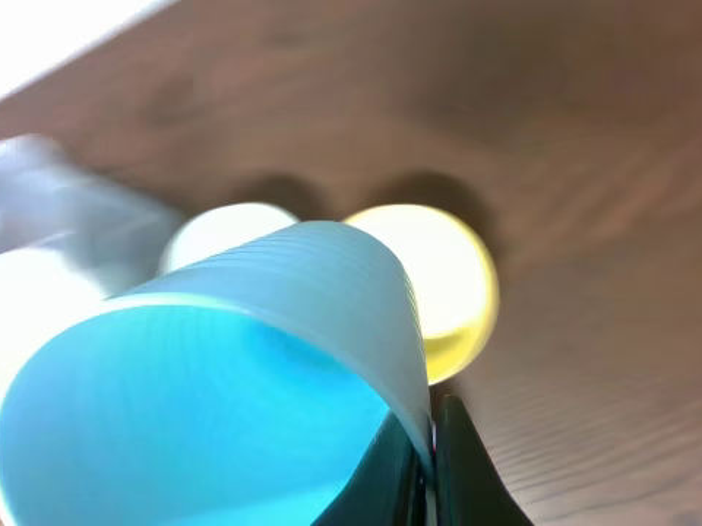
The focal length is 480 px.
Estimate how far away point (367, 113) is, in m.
0.379
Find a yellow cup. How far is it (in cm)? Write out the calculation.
Pixel: (442, 253)
Edges: (401, 205), (477, 353)
Span in the image = √((477 − 401)² + (353 − 205)²) = 166 px
Physical span ≈ 12.3 cm
Depth = focal length × physical span / span in the image = 480 × 12.3 / 166 = 35.6 cm
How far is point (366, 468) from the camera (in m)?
0.068
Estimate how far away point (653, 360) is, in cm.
31.1
